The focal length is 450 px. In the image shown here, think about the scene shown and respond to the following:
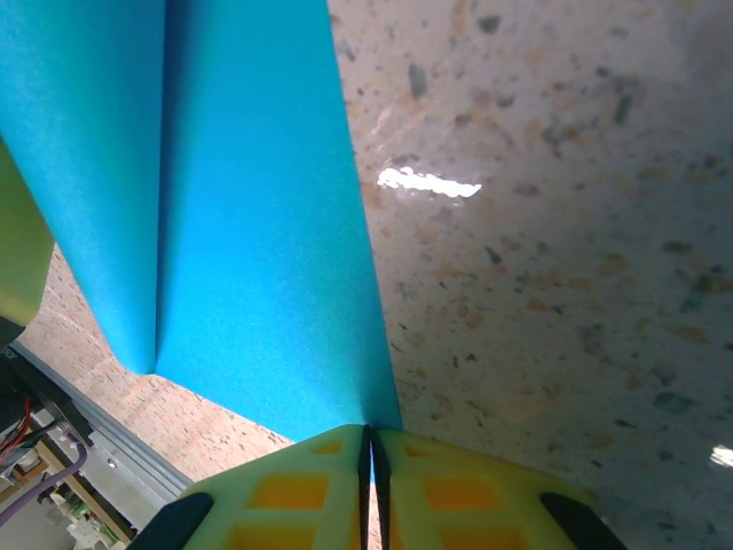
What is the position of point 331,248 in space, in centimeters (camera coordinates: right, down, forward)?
(-0.6, -0.5, 6.8)

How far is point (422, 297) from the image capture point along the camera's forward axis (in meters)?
0.06

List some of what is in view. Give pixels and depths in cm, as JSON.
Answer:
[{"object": "sheet", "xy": [241, 230], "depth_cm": 7.8}]

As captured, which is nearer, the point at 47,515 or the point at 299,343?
the point at 299,343

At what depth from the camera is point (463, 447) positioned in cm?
7.7

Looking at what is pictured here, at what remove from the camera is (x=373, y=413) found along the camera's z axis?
8.8 cm

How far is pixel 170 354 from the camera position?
13.7 centimetres

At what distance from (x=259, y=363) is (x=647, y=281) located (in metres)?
0.08

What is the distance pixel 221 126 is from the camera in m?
0.07

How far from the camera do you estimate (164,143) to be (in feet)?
0.25

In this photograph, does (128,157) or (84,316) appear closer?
(128,157)

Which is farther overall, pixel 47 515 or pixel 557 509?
pixel 47 515

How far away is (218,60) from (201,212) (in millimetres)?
30

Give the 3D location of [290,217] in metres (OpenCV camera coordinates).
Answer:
(-0.012, -0.010, 0.069)

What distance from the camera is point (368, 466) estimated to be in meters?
0.08

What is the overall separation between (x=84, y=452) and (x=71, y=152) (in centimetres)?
48.2

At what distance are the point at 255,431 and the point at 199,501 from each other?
76 mm

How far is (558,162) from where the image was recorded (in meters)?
0.04
